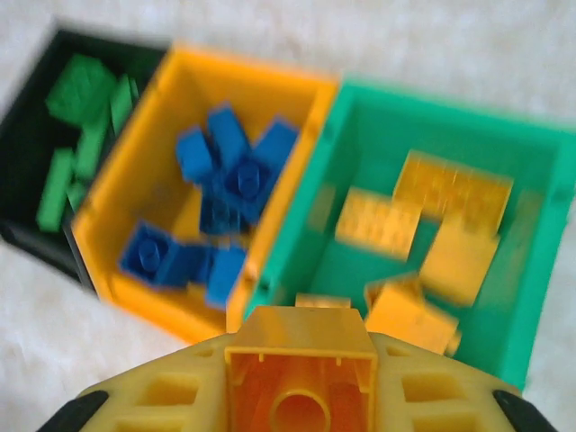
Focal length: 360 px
<question>Any idea how wide the yellow lego located at 376,224 is? (in inches) Leave out the unit.</question>
<answer>1.9</answer>
<question>What distance separates the yellow lego located at 376,224 from the studded blue brick located at 229,260? (in inches) Leave out the unit.</question>
<answer>3.9</answer>
